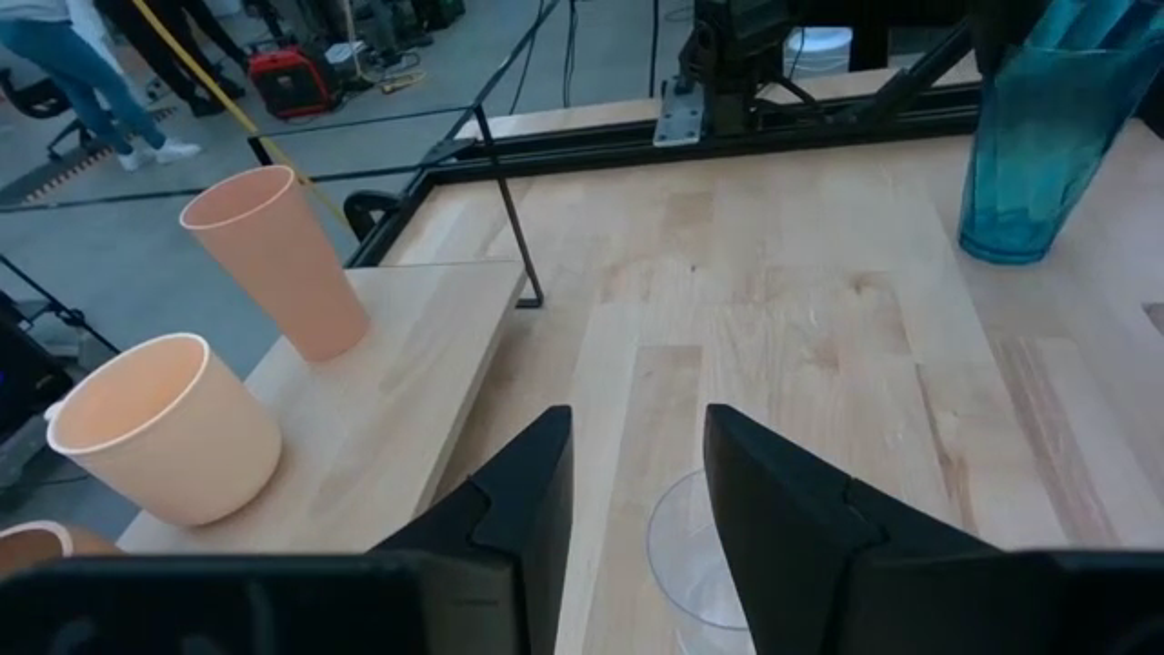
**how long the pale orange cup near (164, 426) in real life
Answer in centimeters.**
11.1cm.

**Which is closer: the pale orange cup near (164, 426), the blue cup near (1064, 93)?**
The pale orange cup.

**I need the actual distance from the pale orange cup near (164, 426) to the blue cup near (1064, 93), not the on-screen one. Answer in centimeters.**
53.3cm.

